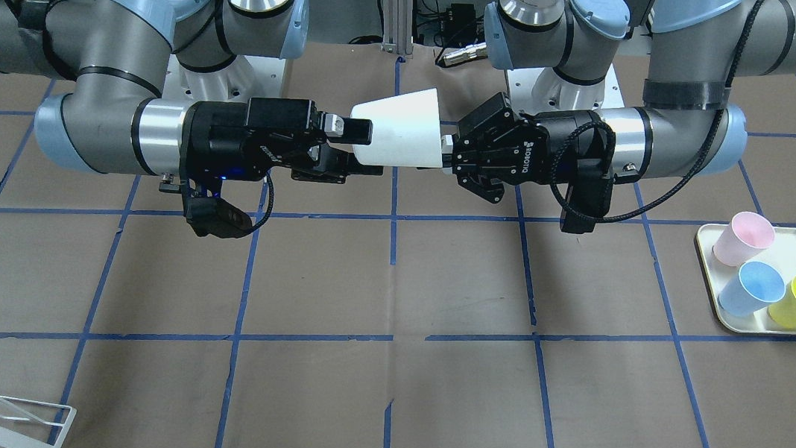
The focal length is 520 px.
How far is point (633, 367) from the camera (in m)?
0.845
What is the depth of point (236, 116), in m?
0.480
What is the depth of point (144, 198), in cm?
96.2
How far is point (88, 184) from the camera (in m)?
0.978
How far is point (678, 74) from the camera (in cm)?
49.9
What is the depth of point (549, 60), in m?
0.967
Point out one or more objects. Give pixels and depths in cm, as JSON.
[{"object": "pink plastic cup", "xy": [747, 233], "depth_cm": 93.4}, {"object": "white wire cup rack", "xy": [57, 434], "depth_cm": 74.6}, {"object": "aluminium frame post", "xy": [396, 3], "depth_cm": 109.2}, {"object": "cream plastic tray", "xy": [715, 273], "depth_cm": 93.9}]
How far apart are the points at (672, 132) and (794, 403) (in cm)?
58.3
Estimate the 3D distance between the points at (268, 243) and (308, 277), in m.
0.106
